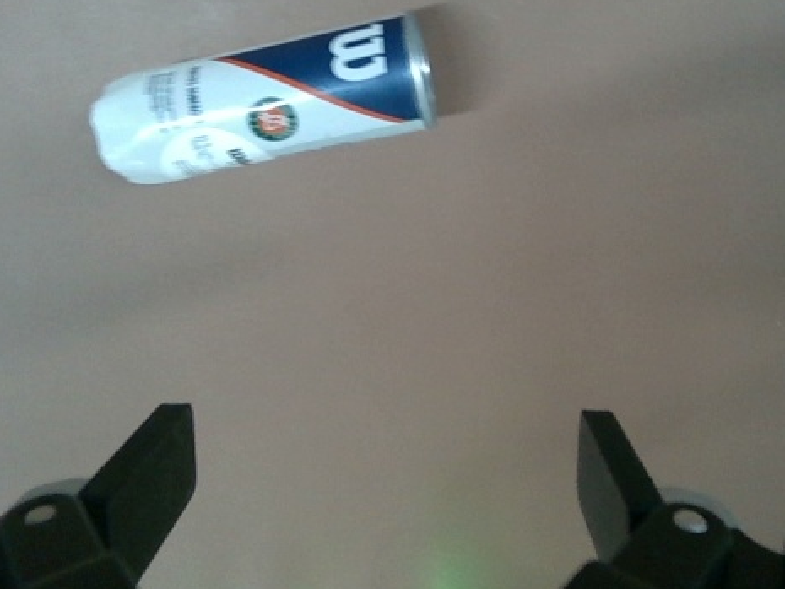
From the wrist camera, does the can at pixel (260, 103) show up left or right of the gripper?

left

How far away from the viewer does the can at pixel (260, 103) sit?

393 mm

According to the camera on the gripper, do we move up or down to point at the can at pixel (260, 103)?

up

